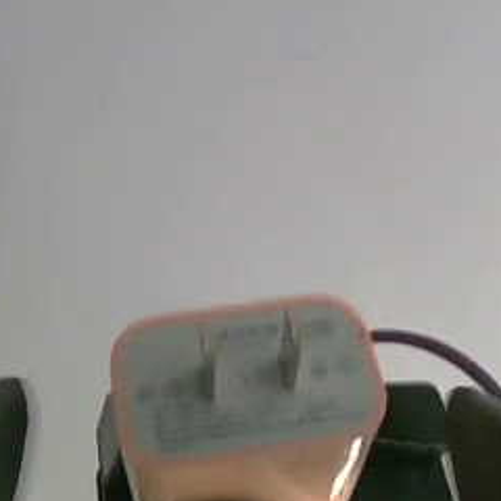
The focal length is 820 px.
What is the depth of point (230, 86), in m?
0.669
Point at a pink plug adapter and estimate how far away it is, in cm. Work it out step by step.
Pixel: (247, 408)
Edge pixels: (118, 435), (386, 402)
Size in the image = √((386 − 118)² + (435 − 402)²) = 270 px
Physical size ≈ 4.1 cm
Depth = focal length × physical size ÷ size in the image = 820 × 4.1 ÷ 270 = 12.5 cm
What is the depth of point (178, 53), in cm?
65.5
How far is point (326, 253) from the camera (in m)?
0.735
